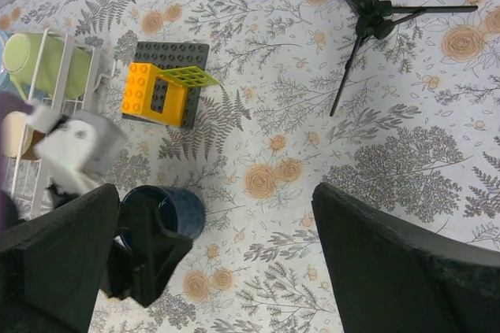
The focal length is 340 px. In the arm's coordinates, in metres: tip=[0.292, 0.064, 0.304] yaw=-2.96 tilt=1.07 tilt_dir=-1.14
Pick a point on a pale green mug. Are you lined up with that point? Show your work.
Pale green mug: at (22, 46)
Where the gripper would land if it went straight down: (318, 193)
Error right in the picture ≈ -0.349 m
Error up in the picture ≈ 0.197 m
Picture right, in the arm's axes = (cos(yaw), sin(yaw)) = (cos(-2.96), sin(-2.96)) = (-0.984, -0.181)
Picture up, in the arm's axes = (-sin(yaw), cos(yaw)) = (0.181, -0.984)
Move = error right * picture right + error up * picture up = -0.349 * (-0.984, -0.181) + 0.197 * (0.181, -0.984) = (0.379, -0.131) m
New position = tip + move = (0.292, 0.064) + (0.379, -0.131) = (0.671, -0.067) m
Length of the move = sqrt(0.379^2 + (-0.131)^2) = 0.401 m
Lined up (within 0.02 m)? 0.401 >= 0.02, so no
